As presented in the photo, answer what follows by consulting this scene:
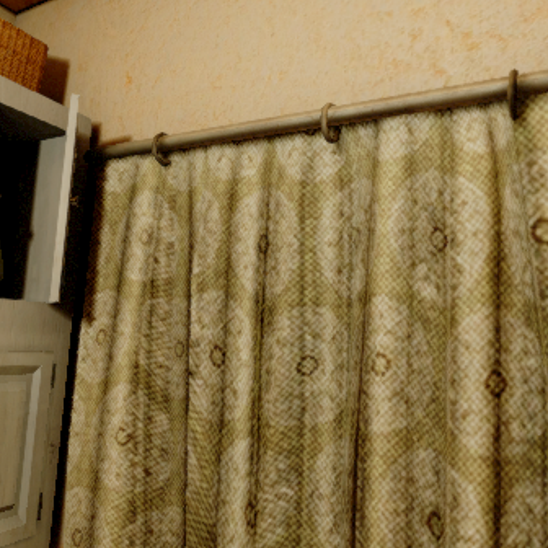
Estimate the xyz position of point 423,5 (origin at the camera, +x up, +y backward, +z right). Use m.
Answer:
(0.51, -1.02, 0.28)

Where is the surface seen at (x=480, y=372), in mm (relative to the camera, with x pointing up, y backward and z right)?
(-142, -784, 293)

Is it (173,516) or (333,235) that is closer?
(333,235)

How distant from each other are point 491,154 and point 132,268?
2.43 ft

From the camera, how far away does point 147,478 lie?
111cm

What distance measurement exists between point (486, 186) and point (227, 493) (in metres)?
0.67

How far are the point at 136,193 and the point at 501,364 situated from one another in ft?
2.66

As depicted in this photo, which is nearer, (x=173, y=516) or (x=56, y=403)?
(x=173, y=516)

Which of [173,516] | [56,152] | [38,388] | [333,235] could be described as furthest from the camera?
[56,152]

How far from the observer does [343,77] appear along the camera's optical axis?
108cm

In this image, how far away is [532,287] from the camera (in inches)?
31.6

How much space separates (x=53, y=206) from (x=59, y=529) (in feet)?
2.76

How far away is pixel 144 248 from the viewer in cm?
114

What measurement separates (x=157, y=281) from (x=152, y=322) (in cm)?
9

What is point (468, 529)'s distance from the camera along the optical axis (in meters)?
0.77

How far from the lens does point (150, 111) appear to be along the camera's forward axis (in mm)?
1325

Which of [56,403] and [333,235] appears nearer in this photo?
[333,235]

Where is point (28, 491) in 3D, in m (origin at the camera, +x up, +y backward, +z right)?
(-0.52, -1.20, -0.59)

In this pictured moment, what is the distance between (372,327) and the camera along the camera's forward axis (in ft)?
2.88

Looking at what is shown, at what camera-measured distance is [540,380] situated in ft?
2.59

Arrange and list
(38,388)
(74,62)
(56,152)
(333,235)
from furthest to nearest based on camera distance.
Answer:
(74,62), (56,152), (38,388), (333,235)

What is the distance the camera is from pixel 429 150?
2.88 feet

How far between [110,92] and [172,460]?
0.98m
